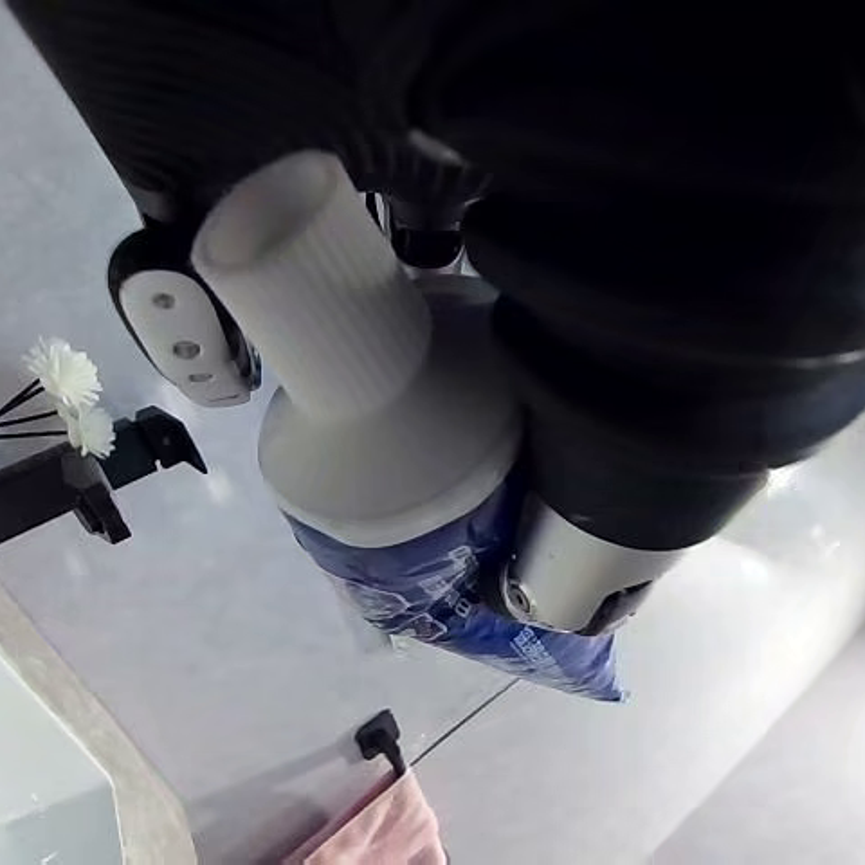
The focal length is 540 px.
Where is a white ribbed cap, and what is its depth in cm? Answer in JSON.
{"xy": [291, 251], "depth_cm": 6.8}
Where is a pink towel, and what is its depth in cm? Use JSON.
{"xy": [391, 828], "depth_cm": 73.6}
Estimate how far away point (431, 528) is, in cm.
8.5
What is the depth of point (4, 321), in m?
0.39
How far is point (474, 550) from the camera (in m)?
0.09
